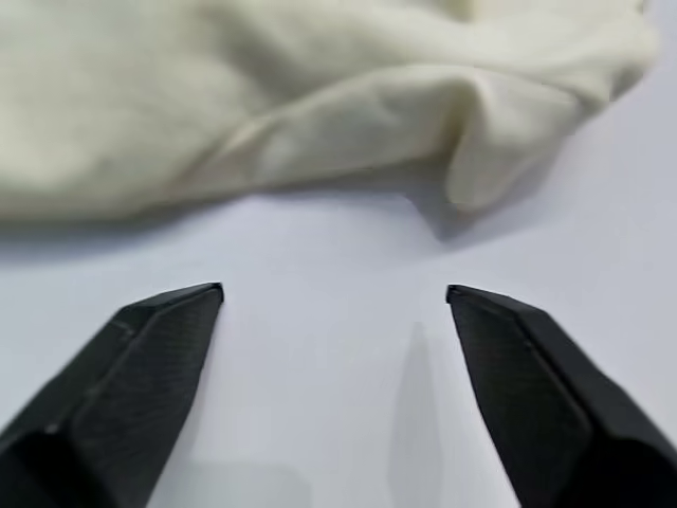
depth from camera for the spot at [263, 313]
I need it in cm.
Approximately 10.7 centimeters.
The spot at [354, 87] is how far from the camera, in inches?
Approximately 3.8 inches.
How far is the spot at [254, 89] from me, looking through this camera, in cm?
Approximately 9.9 centimeters.
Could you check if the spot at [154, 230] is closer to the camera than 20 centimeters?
Yep.
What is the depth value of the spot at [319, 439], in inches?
Approximately 4.0 inches.
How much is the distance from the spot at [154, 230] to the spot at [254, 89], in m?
Approximately 0.057 meters.
